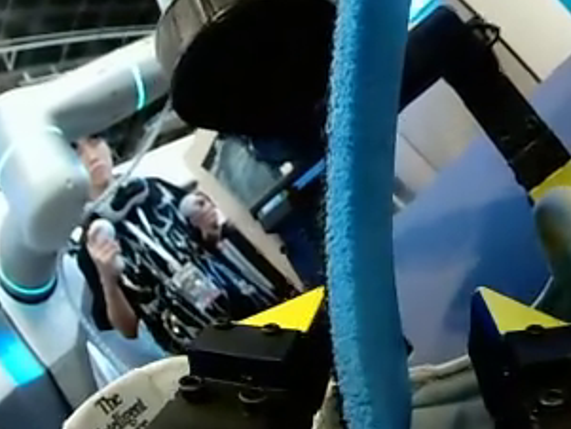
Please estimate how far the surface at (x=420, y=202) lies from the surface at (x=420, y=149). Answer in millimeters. 1410 millimeters
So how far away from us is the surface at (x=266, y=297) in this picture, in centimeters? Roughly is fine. 125 centimeters
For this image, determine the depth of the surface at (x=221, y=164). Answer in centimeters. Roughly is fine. 279 centimeters
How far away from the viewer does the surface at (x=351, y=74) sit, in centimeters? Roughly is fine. 6 centimeters
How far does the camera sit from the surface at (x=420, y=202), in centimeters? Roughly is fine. 80 centimeters
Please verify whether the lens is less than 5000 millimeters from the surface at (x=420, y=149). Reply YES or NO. YES
